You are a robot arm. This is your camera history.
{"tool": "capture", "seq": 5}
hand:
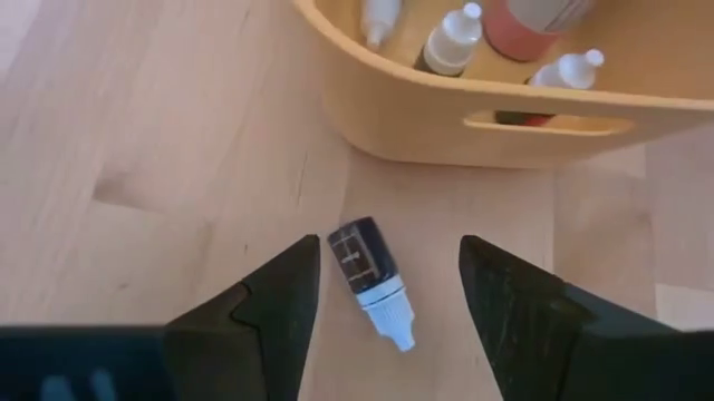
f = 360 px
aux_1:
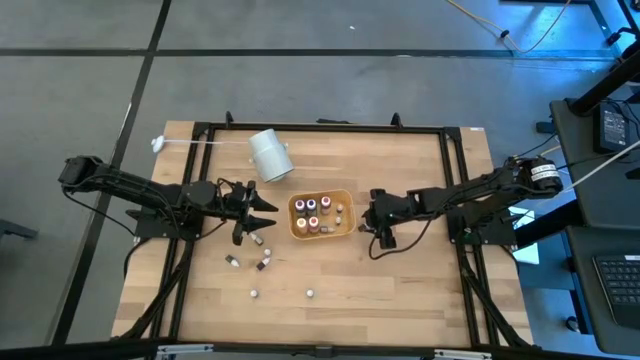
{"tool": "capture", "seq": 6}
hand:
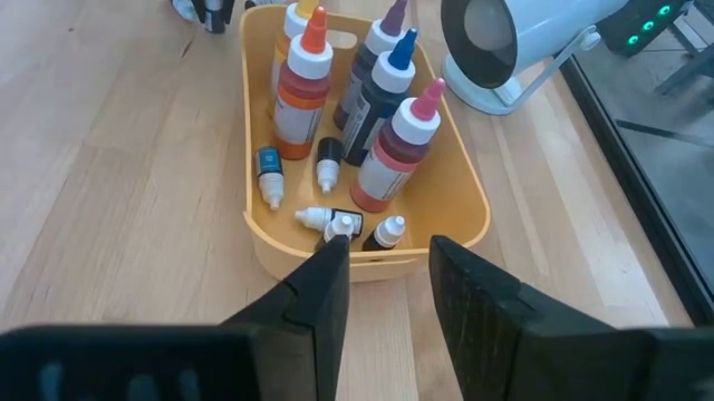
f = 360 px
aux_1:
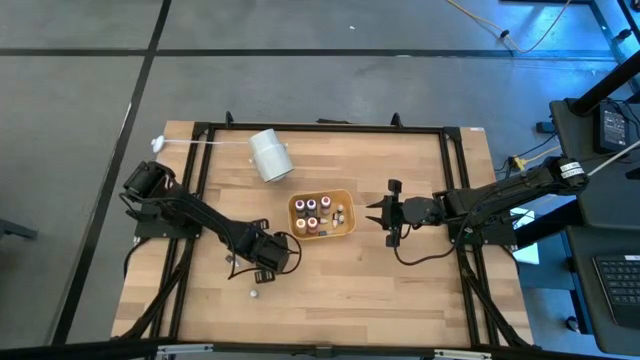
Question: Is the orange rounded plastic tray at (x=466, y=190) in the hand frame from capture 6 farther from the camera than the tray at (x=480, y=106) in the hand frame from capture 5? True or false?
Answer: True.

